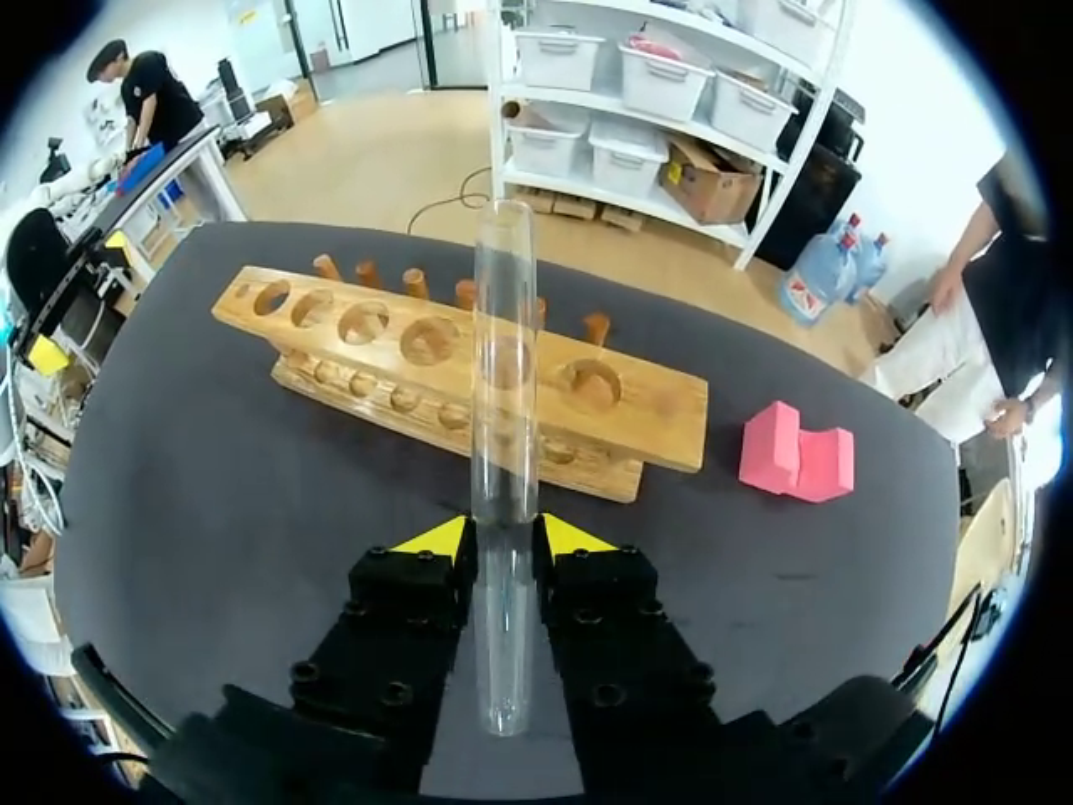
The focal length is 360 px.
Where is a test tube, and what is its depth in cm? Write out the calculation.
Position in the image: (505, 369)
Opposite edges: (471, 469), (535, 469)
Apparent span = 535 - 471 = 64 px
Actual span ≈ 1.9 cm
Depth = focal length · actual span / apparent span = 360 · 1.9 / 64 = 10.7 cm
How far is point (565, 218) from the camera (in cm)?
139.3
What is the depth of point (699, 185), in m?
1.056
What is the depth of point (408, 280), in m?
0.153
